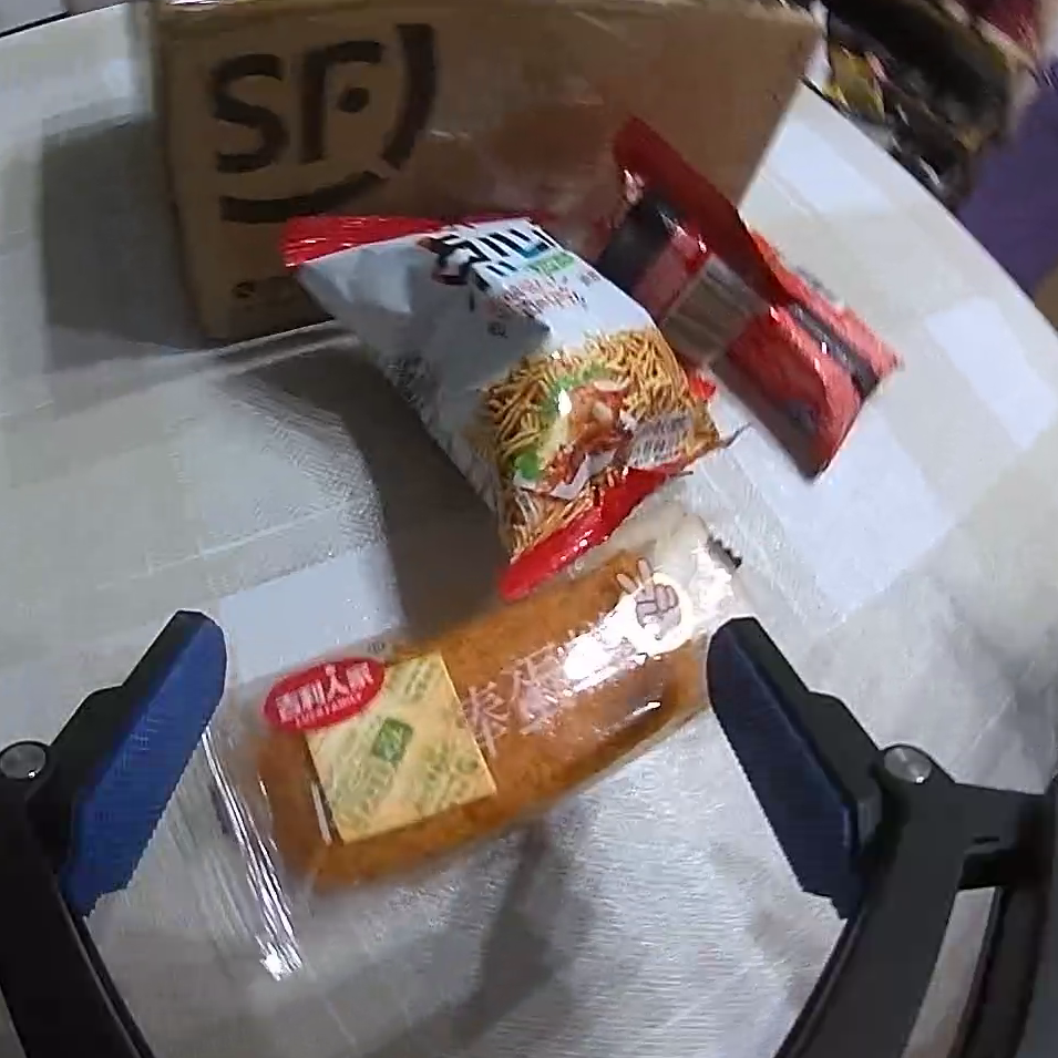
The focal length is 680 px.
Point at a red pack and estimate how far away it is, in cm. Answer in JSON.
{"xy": [716, 287], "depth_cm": 16.9}
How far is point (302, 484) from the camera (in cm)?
16.6
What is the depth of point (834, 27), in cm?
144.1
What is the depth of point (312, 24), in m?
0.121
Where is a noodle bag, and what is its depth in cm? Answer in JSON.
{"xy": [550, 387], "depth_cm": 13.7}
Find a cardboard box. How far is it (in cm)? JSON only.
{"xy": [371, 72], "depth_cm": 13.9}
